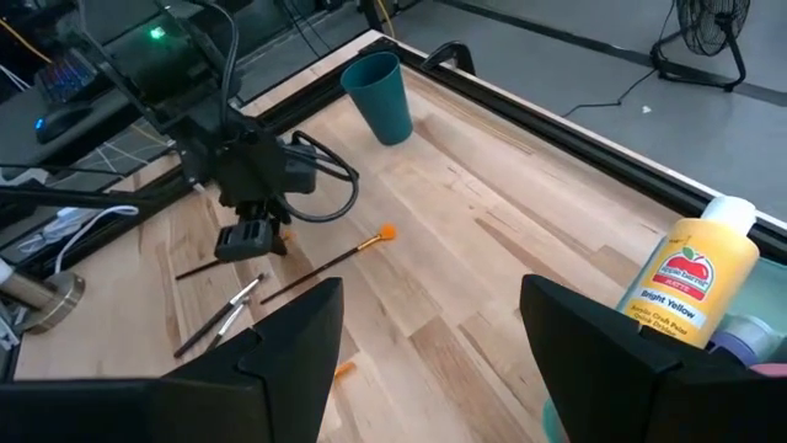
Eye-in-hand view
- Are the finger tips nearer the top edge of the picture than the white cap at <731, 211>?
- No.
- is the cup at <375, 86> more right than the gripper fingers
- No.
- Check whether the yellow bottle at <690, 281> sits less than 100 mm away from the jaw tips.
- No.
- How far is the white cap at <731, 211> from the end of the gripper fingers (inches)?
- I estimate 10.2 in.
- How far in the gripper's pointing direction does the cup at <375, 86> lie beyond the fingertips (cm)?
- 43.4 cm in the pointing direction.
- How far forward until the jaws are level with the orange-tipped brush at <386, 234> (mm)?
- Around 341 mm forward.
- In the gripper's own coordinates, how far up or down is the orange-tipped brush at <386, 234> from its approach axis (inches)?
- Move 4.9 in down.
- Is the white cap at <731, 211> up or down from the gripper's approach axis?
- Move the gripper down.
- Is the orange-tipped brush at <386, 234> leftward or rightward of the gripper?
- Confirmed: left.
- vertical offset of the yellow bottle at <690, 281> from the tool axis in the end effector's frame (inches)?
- You'd move 2.5 in down.
